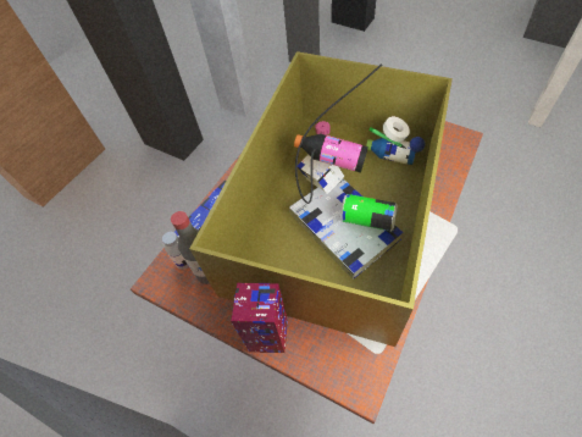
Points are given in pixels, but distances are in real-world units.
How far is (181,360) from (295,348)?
89.9cm

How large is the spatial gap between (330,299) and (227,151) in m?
1.562

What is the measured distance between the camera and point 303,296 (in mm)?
761

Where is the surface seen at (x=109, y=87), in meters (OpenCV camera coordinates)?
(-1.085, -0.790, 2.512)

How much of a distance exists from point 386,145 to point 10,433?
159.3 cm

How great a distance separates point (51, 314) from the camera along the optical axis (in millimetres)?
1753

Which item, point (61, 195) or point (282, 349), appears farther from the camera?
point (61, 195)

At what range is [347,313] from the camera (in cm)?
76.2

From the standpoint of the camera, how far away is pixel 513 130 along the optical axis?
209.6cm

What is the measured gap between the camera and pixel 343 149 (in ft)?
3.003

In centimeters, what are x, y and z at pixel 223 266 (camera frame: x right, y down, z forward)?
(-12.1, 8.8, 76.6)

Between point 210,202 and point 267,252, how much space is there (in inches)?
7.59

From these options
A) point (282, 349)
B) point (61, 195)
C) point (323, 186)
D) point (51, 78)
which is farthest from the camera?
point (61, 195)

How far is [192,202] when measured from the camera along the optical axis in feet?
6.567

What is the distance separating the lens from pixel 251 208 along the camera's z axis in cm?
98.3

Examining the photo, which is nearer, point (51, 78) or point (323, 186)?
point (323, 186)

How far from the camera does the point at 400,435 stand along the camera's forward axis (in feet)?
4.592

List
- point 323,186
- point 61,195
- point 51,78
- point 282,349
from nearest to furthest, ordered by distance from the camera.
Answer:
1. point 282,349
2. point 323,186
3. point 51,78
4. point 61,195

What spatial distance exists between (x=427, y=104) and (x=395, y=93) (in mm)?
88

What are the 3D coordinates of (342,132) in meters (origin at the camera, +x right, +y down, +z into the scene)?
(0.150, -0.251, 1.168)

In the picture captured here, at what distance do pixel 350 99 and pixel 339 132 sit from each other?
0.350 ft

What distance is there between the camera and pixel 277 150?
1.063 metres
